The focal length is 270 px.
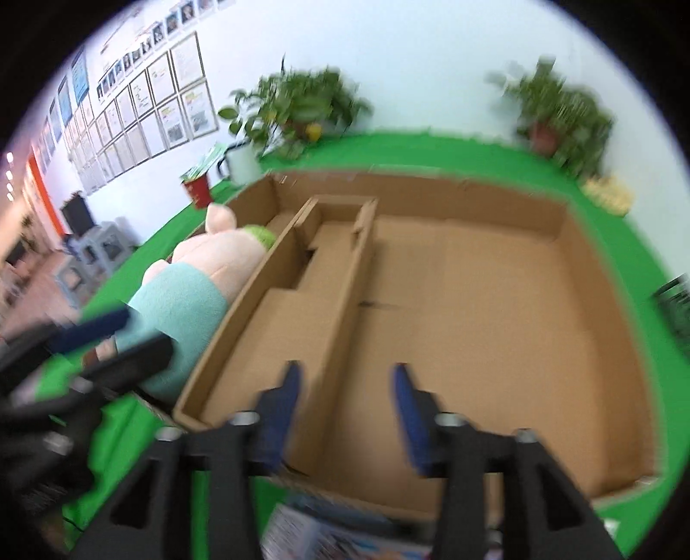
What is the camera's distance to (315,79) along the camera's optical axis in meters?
0.672

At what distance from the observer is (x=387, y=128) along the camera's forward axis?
2.868 ft

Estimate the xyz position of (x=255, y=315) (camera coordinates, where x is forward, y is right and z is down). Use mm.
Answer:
(200, -72, 15)

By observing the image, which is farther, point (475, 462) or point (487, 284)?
point (487, 284)

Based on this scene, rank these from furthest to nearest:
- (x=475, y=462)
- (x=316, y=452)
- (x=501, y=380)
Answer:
(x=501, y=380) → (x=316, y=452) → (x=475, y=462)

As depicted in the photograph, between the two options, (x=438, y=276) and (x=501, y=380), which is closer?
(x=501, y=380)

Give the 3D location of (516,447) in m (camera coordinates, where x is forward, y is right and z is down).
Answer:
(0.061, 0.053, 0.047)

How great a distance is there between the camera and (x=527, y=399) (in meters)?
0.162

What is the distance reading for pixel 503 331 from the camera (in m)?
0.209

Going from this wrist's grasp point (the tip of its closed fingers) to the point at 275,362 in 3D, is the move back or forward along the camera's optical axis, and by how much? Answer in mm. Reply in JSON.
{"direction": "forward", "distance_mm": 40}

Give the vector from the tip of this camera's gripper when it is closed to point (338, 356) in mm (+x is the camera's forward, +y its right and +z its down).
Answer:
(58, -8, 6)

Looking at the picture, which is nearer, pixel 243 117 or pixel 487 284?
pixel 487 284

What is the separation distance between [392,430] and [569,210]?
12.72 inches

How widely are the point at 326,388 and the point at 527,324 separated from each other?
0.629ft

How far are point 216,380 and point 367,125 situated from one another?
104.3cm

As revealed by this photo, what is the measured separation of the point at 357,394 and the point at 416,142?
0.791 m

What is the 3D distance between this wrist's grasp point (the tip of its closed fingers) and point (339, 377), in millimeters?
67

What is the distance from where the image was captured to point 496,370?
0.185 m

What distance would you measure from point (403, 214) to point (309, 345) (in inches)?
9.94

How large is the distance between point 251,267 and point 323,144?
29.84 inches

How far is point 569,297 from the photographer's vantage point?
0.221 meters

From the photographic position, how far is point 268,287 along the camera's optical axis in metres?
0.225

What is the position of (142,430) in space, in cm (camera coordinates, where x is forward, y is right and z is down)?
(17.6, -20.0, 13.0)

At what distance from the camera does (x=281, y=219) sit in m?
0.400

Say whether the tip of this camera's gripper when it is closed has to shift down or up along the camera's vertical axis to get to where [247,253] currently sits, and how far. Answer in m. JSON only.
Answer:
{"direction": "up", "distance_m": 0.074}

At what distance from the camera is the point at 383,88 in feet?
2.470

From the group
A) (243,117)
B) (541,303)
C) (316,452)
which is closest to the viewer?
(316,452)
